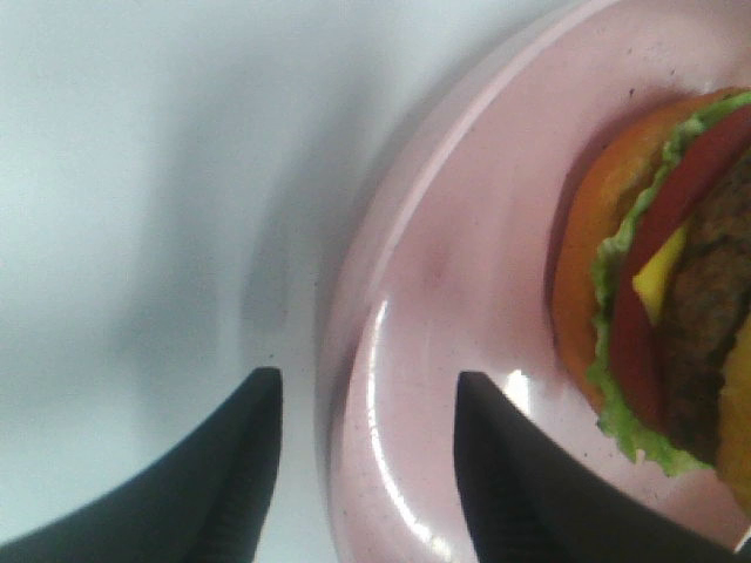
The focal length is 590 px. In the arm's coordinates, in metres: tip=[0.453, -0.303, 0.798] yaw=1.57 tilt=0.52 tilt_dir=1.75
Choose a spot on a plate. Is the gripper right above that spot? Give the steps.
Plate: at (444, 282)
Spot straight below the gripper: (311, 354)
Gap right in the picture ≈ 0.036 m
Gap up in the picture ≈ 0.016 m
Picture right, in the arm's axes = (cos(yaw), sin(yaw)) = (cos(1.57), sin(1.57)) = (0.001, 1.000)
Picture up, in the arm's axes = (-sin(yaw), cos(yaw)) = (-1.000, 0.001)
Move = gap right × picture right + gap up × picture up = 0.036 × (0.001, 1.000) + 0.016 × (-1.000, 0.001) = (-0.016, 0.036) m
New position = tip + move = (0.453, -0.303) + (-0.016, 0.036) = (0.437, -0.267) m
Distance to move = √((-0.016)² + 0.036²) = 0.039 m
Lined up (within 0.02 m)? 0.039 ≥ 0.02, so no
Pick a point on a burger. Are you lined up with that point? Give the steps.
Burger: at (653, 278)
Spot straight below the gripper: (311, 354)
Gap right in the picture ≈ 0.071 m
Gap up in the picture ≈ 0.021 m
Picture right, in the arm's axes = (cos(yaw), sin(yaw)) = (cos(1.57), sin(1.57)) = (0.001, 1.000)
Picture up, in the arm's axes = (-sin(yaw), cos(yaw)) = (-1.000, 0.001)
Move = gap right × picture right + gap up × picture up = 0.071 × (0.001, 1.000) + 0.021 × (-1.000, 0.001) = (-0.021, 0.071) m
New position = tip + move = (0.453, -0.303) + (-0.021, 0.071) = (0.432, -0.232) m
Distance to move = √((-0.021)² + 0.071²) = 0.074 m
Lined up (within 0.02 m)? 0.074 ≥ 0.02, so no
